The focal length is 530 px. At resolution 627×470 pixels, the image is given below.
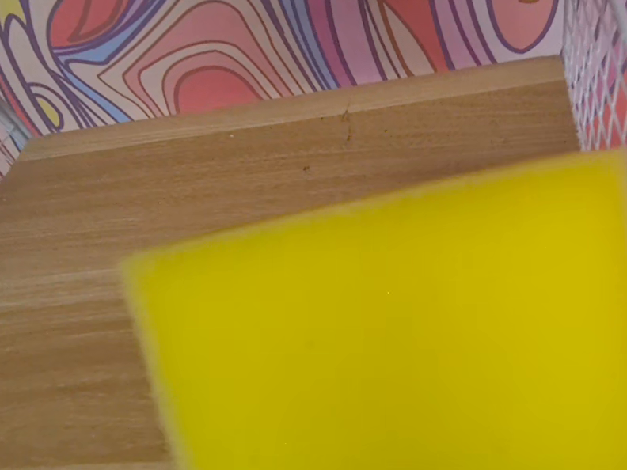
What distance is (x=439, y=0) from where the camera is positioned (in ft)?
1.434

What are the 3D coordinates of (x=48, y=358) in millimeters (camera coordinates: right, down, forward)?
(-95, 44, 228)

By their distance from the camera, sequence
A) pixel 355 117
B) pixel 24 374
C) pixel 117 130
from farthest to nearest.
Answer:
pixel 117 130
pixel 355 117
pixel 24 374

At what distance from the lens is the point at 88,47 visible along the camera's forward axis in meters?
0.550

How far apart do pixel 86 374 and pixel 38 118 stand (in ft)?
1.572

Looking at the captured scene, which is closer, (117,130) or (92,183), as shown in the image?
(92,183)

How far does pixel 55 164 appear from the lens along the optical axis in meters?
0.317

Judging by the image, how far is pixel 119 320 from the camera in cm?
22.7

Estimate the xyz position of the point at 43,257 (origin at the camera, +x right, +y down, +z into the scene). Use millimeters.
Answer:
(-114, 10, 269)

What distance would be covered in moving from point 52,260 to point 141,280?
205 mm

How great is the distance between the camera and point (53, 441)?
0.202 m

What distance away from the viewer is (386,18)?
0.459 meters

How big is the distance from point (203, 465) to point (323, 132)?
0.197 m

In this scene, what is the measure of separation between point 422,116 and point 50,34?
431mm

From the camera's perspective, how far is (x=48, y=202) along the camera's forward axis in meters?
0.295

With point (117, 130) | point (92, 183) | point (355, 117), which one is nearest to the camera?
point (355, 117)

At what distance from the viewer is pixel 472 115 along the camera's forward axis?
231 millimetres

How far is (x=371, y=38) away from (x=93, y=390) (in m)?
0.365

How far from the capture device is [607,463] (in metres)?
0.065

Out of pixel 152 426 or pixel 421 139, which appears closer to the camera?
pixel 152 426

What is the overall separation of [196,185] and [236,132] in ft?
0.114

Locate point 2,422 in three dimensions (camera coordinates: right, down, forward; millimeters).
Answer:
(-105, 62, 216)

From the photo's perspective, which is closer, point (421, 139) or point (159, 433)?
point (159, 433)
